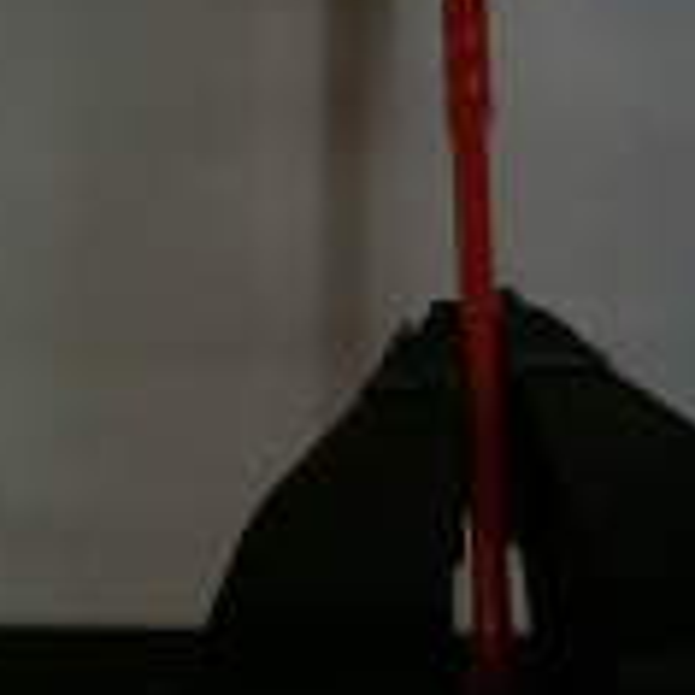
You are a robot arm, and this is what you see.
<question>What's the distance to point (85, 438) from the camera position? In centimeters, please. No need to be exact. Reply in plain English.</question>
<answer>Point (85, 438) is at a depth of 23 cm.</answer>
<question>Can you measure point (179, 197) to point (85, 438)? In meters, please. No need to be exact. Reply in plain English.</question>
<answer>The distance from point (179, 197) to point (85, 438) is 0.05 m.</answer>
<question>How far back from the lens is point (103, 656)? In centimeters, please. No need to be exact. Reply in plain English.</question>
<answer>Point (103, 656) has a depth from the camera of 23 cm.</answer>
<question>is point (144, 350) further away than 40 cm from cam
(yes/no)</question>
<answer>No</answer>
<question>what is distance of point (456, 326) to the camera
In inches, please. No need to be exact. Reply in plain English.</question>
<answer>Along the camera's viewing axis, point (456, 326) is 5 in out.</answer>
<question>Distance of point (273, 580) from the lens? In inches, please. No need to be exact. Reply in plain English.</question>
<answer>From the lens, point (273, 580) is about 3 in away.</answer>
